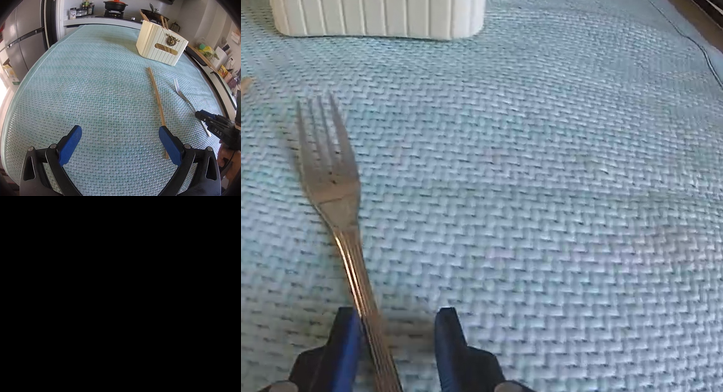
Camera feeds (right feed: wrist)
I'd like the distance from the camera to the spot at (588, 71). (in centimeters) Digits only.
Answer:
25.2
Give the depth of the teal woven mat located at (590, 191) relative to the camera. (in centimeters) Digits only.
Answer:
18.0
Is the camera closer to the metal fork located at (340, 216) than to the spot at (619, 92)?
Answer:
yes
